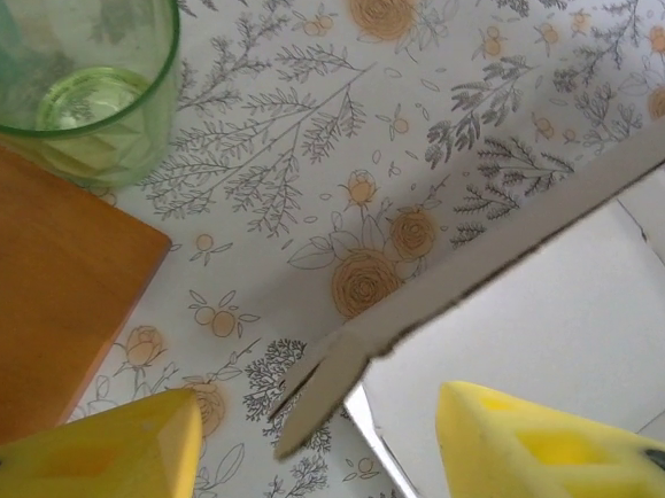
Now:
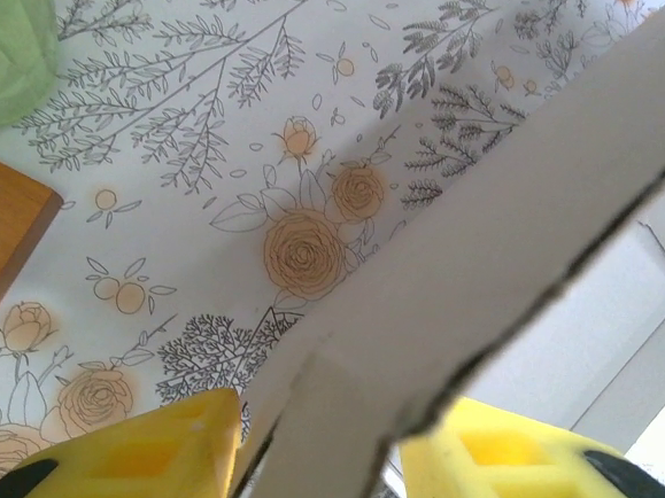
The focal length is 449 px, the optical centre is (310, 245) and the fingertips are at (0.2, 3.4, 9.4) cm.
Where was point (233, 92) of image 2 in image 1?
[306, 151]
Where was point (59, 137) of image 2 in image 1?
[169, 192]
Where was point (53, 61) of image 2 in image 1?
[170, 134]
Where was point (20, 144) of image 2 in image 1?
[139, 198]
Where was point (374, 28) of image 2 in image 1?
[426, 90]
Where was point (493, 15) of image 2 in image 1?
[533, 73]
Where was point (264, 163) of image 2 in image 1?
[332, 210]
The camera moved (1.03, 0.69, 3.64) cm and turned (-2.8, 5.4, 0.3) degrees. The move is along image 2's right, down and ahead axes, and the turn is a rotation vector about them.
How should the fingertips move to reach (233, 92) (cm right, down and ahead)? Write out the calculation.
Same point in image 1: (306, 151)
Lens distortion: small
Without the rotation = (306, 151) rotated by (2.8, -5.4, -0.3) degrees = (263, 127)
Disparity in y = 127 - 92 = 35 px
Pixels from centre = 127 - 245 = -118 px
Depth = (focal length * move down - pixels from centre * move ahead) / disparity = (449 * 0.69 - (-118) * 3.64) / 35 = (309.81 - (-429.52)) / 35 = 739.33 / 35 = 21.1 cm
Right of the camera = (x - centre x) * depth / focal length = (233 - 310) * 21.1 / 449 = -3.6 cm
Down from the camera = (y - centre y) * depth / focal length = (92 - 245) * 21.1 / 449 = -7.2 cm
From the fingertips = (right, down, depth) - fingertips = (-3.6, -7.2, 21.1) - (0.2, 3.4, 9.4) = (-3.8, -10.6, 11.7) cm
Would closing now pinch that exact spot? no
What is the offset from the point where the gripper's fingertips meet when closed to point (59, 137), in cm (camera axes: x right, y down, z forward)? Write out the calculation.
Same point in image 1: (169, 192)
Lens distortion: small
Without the rotation = (169, 192) rotated by (2.8, -5.4, -0.3) degrees = (119, 168)
Disparity in x = 119 - 59 = 60 px
Pixels from centre = 119 - 310 = -191 px
Depth = (focal length * move right - pixels from centre * move ahead) / disparity = (449 * 1.03 - (-191) * 3.64) / 60 = (462.47 - (-695.24)) / 60 = 1157.71 / 60 = 19.3 cm
Right of the camera = (x - centre x) * depth / focal length = (59 - 310) * 19.3 / 449 = -10.8 cm
Down from the camera = (y - centre y) * depth / focal length = (137 - 245) * 19.3 / 449 = -4.6 cm
From the fingertips = (right, down, depth) - fingertips = (-10.8, -4.6, 19.3) - (0.2, 3.4, 9.4) = (-11.0, -8.0, 9.9) cm
Would closing now pinch that exact spot? no
